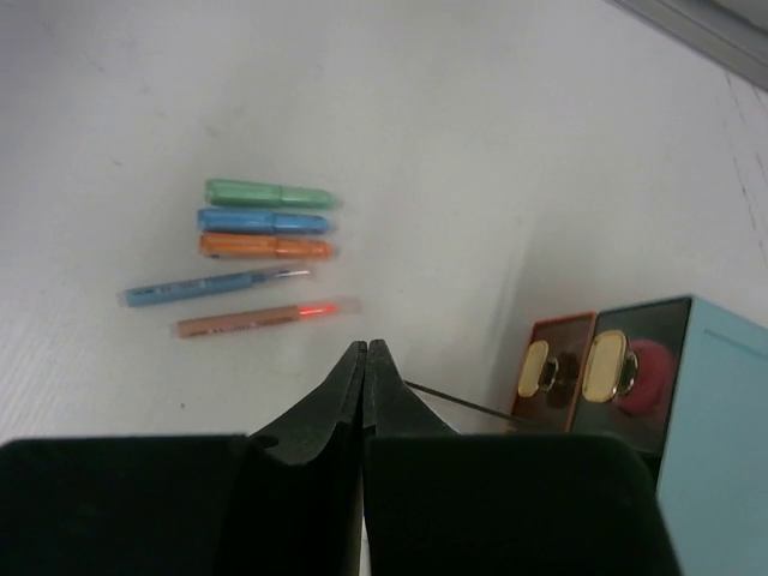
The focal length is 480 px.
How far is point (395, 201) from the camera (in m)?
0.354
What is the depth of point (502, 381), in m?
0.353
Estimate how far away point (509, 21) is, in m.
0.408
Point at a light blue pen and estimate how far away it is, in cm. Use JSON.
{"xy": [214, 285], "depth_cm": 30.4}
